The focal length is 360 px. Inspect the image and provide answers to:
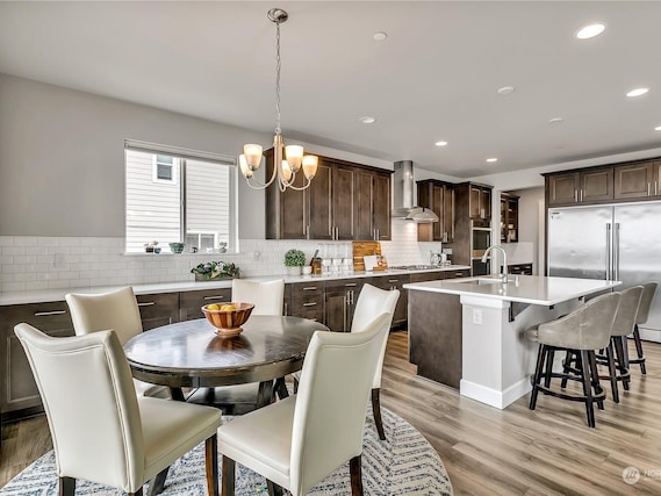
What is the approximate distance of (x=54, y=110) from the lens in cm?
321

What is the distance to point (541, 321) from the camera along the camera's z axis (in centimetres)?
340

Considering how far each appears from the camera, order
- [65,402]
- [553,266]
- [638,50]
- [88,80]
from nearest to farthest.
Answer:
[65,402] → [638,50] → [88,80] → [553,266]

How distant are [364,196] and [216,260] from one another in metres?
2.23

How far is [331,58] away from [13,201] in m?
2.82

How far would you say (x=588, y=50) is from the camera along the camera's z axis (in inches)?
99.7

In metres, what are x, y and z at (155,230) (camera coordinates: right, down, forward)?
(-1.82, -0.18, 3.81)

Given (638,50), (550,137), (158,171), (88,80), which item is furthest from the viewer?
(550,137)

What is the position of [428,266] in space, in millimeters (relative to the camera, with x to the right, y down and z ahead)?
(1728, 329, 6403)

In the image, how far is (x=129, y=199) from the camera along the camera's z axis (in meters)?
3.66

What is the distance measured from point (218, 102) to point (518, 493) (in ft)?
12.3

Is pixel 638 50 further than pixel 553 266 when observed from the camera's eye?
No

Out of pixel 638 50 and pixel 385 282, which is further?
pixel 385 282

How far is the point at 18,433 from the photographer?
249cm

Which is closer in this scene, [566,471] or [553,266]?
[566,471]

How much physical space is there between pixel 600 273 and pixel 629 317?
2551mm

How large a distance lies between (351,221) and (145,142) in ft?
8.63

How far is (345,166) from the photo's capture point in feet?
16.2

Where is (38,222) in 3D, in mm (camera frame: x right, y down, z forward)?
(-2475, -217, 3139)

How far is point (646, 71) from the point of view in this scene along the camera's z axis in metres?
2.84

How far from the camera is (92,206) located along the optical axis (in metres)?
3.39

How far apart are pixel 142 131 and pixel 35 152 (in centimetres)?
89

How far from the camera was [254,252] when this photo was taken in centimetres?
444
